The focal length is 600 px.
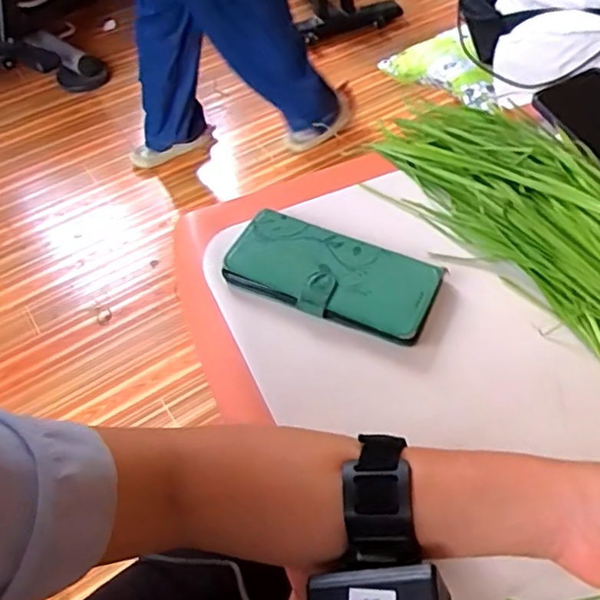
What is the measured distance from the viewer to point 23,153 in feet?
5.40

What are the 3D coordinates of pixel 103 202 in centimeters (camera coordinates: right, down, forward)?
(-50.6, -24.9, 154.3)

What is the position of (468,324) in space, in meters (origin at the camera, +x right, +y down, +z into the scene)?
(0.127, 0.018, 0.454)

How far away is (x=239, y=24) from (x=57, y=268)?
0.73 metres

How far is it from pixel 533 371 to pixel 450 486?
0.16 meters

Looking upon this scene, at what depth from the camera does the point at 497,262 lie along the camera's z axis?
1.582 ft

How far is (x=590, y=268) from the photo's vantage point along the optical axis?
446 mm

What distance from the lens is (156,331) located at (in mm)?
1318

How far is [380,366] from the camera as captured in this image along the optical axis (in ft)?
1.45

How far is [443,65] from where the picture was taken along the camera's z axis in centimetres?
106.3

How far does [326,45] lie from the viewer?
191.6 centimetres

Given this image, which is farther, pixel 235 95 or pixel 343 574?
pixel 235 95

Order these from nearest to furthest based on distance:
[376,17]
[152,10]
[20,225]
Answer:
[152,10] < [20,225] < [376,17]

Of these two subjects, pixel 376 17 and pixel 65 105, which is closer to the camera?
pixel 65 105

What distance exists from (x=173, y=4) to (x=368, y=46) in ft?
2.63

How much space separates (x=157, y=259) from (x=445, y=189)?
39.30 inches

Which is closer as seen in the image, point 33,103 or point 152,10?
point 152,10

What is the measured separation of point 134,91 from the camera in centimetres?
175.8

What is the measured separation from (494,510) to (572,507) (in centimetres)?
3.6

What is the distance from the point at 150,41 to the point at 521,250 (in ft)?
3.96

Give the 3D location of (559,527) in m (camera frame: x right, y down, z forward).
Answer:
(0.126, 0.110, 0.291)

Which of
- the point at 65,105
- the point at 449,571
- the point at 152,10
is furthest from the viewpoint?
the point at 65,105

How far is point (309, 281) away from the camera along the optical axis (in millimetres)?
458
